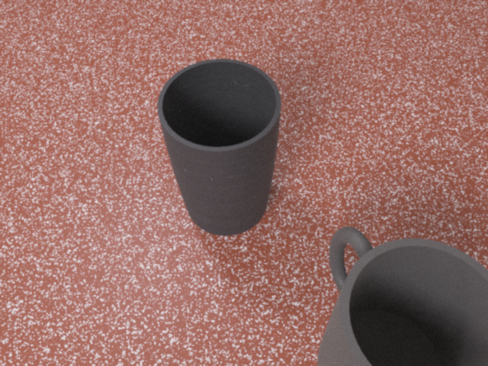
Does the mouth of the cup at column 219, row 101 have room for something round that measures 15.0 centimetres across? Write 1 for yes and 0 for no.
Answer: 0
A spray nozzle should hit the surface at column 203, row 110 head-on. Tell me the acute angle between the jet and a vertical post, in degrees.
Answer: 88
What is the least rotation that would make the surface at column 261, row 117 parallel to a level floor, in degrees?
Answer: 88
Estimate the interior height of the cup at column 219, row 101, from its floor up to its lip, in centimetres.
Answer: 11.3
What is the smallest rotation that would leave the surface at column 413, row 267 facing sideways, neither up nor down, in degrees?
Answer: 0
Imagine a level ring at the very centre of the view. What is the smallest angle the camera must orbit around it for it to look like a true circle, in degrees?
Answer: 33
